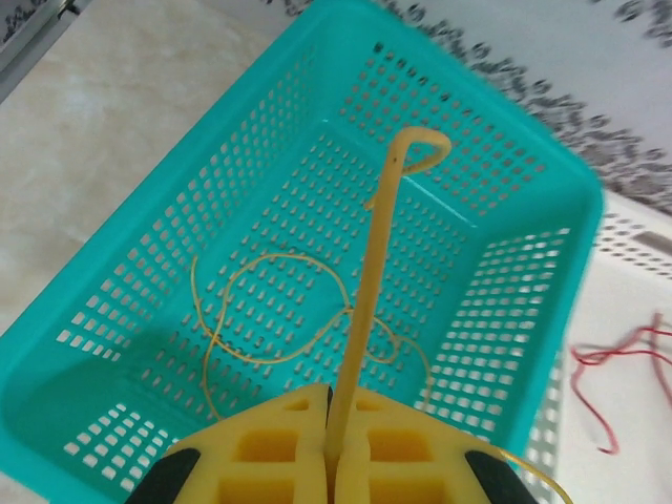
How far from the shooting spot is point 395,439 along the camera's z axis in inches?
2.84

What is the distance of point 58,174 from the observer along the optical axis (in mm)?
311

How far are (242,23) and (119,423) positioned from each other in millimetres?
356

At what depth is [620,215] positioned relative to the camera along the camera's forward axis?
35.7 centimetres

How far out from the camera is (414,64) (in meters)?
0.313

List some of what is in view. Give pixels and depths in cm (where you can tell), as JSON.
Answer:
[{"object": "yellow-tan cable", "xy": [370, 295]}, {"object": "teal basket", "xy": [127, 285], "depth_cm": 23.7}]

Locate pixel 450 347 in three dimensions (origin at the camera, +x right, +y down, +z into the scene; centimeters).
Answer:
(9.8, 7.4, 33.2)

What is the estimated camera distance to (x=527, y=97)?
0.350 m

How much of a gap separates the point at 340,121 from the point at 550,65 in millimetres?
174

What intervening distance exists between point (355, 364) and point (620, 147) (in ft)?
1.325

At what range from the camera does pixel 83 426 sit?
0.211m

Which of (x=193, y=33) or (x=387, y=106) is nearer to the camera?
(x=387, y=106)

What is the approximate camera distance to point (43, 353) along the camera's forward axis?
0.639 feet

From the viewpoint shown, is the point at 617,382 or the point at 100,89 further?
the point at 617,382

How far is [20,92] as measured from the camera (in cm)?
32.1

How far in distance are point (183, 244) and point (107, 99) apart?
0.532ft

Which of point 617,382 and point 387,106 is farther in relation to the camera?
point 617,382

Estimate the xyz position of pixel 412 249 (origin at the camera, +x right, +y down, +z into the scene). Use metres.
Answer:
(0.074, -0.005, 0.370)
